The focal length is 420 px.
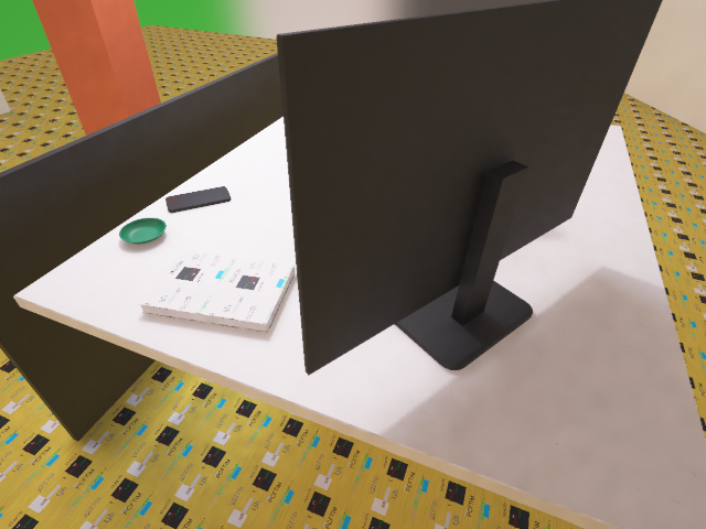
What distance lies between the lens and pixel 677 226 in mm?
2065

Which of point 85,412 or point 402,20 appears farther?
point 85,412

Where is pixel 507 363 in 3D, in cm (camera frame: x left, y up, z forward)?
(-24.0, -15.3, 64.6)

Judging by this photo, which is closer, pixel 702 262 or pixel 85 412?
pixel 85 412

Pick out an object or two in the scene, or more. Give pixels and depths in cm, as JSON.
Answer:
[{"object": "phone", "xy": [198, 200], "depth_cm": 98.5}, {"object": "bowl", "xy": [142, 230], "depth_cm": 89.1}, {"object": "monitor", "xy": [441, 162], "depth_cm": 46.8}]

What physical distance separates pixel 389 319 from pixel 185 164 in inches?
38.45

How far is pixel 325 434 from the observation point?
3.903 ft

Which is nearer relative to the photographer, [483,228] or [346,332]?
[346,332]

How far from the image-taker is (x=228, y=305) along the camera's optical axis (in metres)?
0.701

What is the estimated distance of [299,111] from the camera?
32.2 cm

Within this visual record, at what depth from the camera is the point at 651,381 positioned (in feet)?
2.048

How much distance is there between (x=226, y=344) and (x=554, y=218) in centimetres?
61.9

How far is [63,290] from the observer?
0.751 meters

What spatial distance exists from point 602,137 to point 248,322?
0.674 metres

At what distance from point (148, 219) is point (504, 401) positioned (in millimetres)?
785

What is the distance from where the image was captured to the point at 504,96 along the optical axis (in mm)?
477

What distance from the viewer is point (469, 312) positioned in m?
0.678

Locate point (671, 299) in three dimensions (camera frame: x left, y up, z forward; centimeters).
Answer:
(-126.3, -13.8, 165.6)
